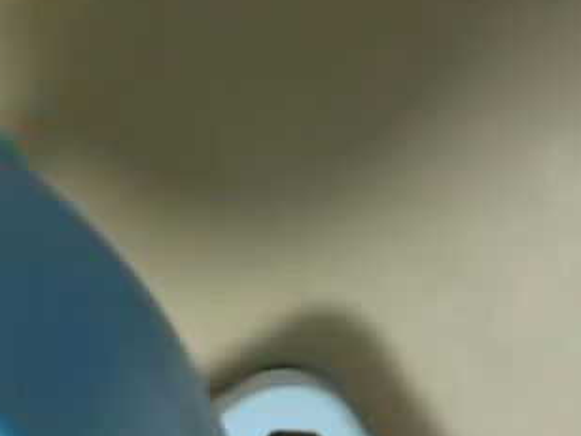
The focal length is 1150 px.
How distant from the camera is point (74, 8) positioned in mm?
259

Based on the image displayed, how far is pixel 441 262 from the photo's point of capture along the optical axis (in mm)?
263

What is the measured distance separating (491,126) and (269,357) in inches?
2.95

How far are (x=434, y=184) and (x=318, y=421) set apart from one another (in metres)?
0.063

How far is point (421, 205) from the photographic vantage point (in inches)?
10.23

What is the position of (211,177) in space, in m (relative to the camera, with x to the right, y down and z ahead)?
(-0.018, -0.009, 0.265)

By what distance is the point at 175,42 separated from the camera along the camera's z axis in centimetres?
25.8

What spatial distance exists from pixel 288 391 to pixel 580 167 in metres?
0.083

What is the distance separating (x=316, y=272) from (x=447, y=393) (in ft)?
0.134

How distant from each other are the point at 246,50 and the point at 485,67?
0.168 ft

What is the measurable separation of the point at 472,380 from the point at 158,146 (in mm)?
90

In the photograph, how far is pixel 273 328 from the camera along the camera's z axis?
0.273 meters

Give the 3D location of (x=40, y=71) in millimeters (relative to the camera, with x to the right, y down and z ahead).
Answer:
(-58, -34, 265)

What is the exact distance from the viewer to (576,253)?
25.7 centimetres

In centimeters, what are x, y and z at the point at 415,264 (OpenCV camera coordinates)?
(2.8, 1.0, 26.4)

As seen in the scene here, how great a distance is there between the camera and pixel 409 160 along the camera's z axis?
10.13 inches

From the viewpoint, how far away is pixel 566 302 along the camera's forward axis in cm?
26.0

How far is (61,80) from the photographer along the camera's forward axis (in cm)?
26.5
